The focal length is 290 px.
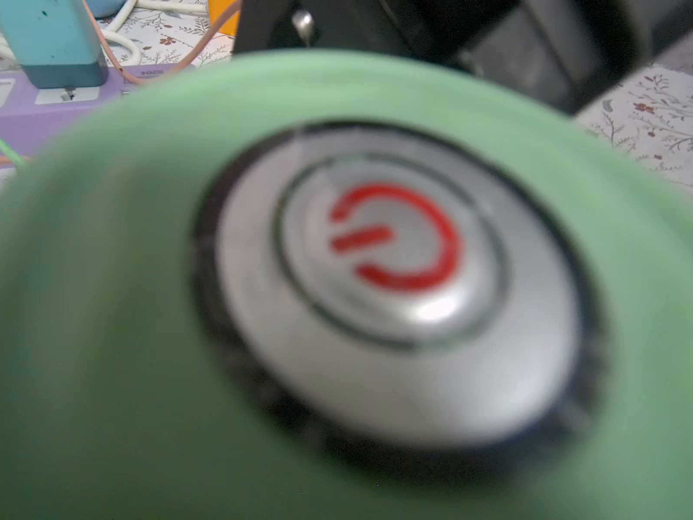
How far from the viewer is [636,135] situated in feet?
0.953

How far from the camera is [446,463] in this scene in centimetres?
5.2

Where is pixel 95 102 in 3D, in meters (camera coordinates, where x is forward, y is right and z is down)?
(0.147, -0.145, -0.086)

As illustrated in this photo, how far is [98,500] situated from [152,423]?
0.012 metres

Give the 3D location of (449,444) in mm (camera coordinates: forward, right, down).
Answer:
(53, 17, 29)

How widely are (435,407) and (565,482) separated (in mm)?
23

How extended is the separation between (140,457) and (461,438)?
0.179ft

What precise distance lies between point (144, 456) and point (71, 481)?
1.1cm

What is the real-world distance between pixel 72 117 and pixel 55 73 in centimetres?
2.4

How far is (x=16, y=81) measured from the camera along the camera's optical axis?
5.66 inches

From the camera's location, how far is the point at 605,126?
0.958ft

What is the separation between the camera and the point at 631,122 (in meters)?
0.302

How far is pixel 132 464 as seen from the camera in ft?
0.144

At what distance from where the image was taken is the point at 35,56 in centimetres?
13.1

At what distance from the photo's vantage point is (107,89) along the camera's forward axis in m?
0.154

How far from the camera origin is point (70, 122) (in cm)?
14.5

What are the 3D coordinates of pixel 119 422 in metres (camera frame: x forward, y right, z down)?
(0.047, -0.041, 0.027)
